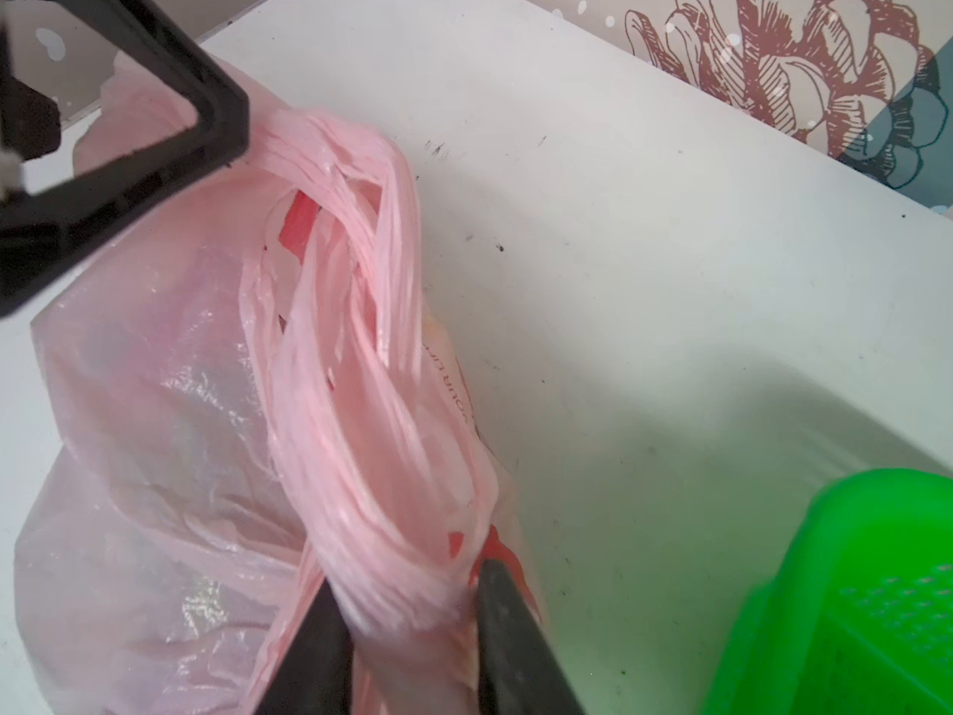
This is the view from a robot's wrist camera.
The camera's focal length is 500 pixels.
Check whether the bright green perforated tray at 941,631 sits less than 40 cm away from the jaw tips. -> yes
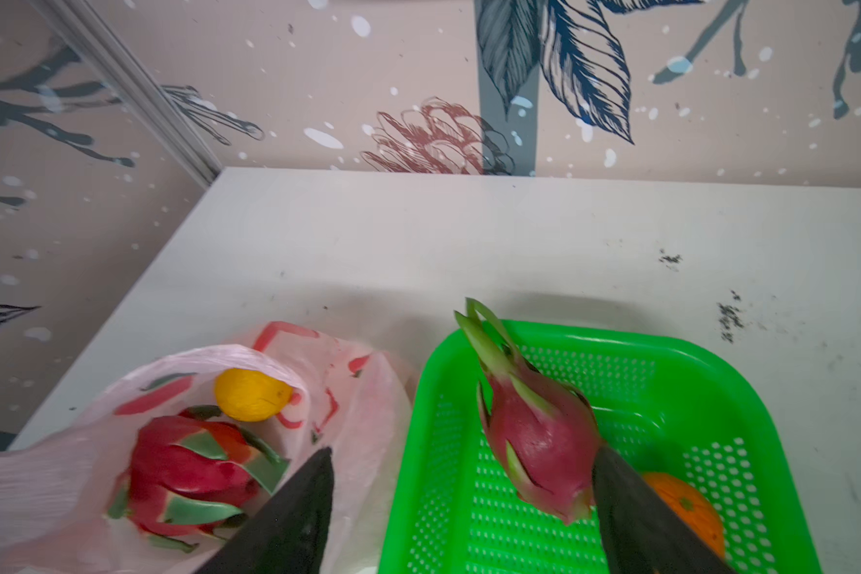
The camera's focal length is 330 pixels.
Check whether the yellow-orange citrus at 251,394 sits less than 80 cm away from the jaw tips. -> yes
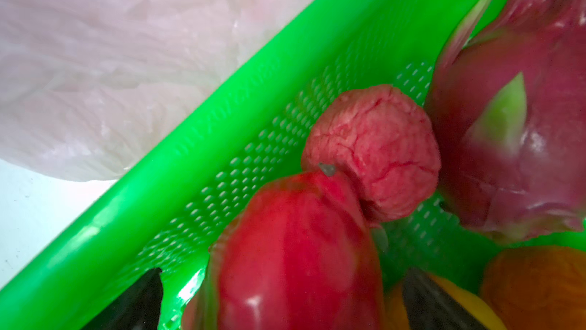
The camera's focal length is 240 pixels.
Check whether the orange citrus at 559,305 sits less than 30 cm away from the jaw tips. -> yes
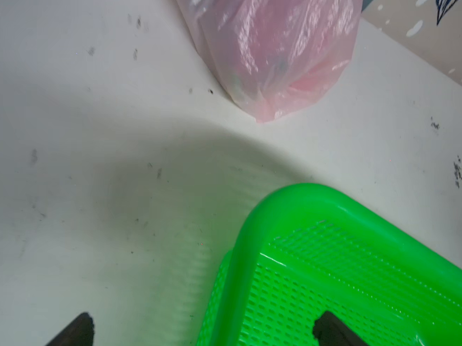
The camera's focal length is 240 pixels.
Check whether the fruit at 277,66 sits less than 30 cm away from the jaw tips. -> yes
